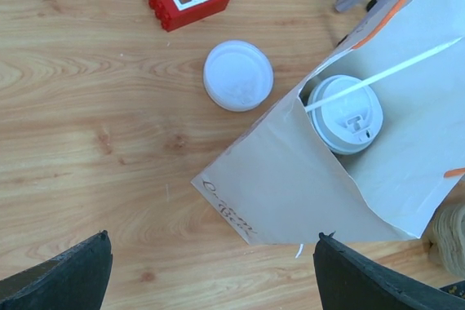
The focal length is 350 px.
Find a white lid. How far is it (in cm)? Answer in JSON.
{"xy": [239, 77], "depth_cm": 46.5}
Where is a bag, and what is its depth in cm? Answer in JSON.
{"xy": [450, 55], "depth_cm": 31.6}
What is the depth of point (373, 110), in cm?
39.4
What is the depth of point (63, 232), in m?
0.398
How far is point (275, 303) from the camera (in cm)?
46.1
